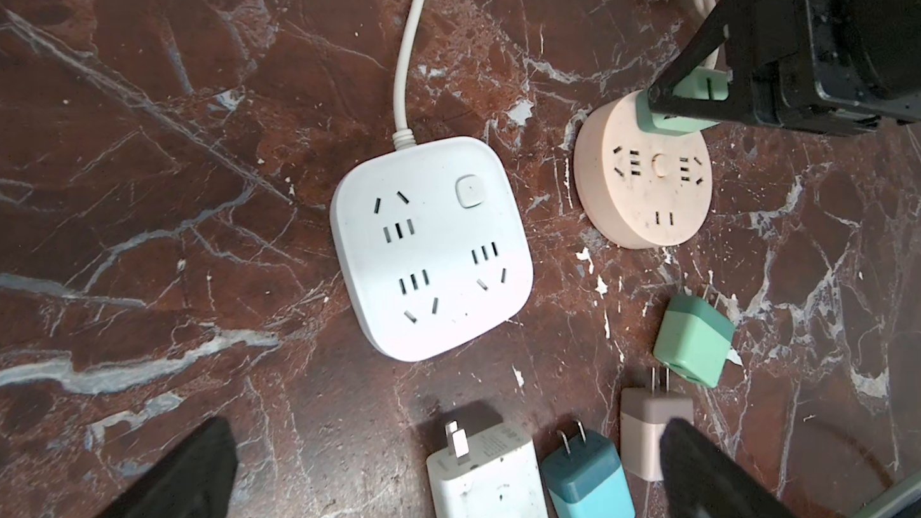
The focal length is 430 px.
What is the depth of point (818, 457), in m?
0.359
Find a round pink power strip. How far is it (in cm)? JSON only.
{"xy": [644, 183], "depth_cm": 28.2}
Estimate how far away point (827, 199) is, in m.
0.410
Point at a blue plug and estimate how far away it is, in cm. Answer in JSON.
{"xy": [585, 475], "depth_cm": 24.2}
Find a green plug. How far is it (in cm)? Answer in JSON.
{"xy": [695, 339], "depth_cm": 28.7}
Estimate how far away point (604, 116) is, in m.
0.279
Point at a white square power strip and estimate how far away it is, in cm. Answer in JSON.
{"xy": [428, 228], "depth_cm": 22.0}
